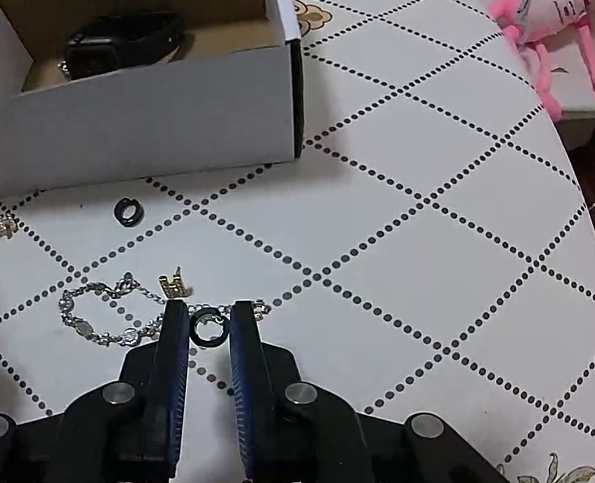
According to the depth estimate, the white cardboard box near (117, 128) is six inches from the camera.
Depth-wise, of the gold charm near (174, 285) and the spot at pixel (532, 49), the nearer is the gold charm near (174, 285).
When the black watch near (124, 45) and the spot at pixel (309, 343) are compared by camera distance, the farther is the black watch near (124, 45).
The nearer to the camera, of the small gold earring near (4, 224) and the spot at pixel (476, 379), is the spot at pixel (476, 379).
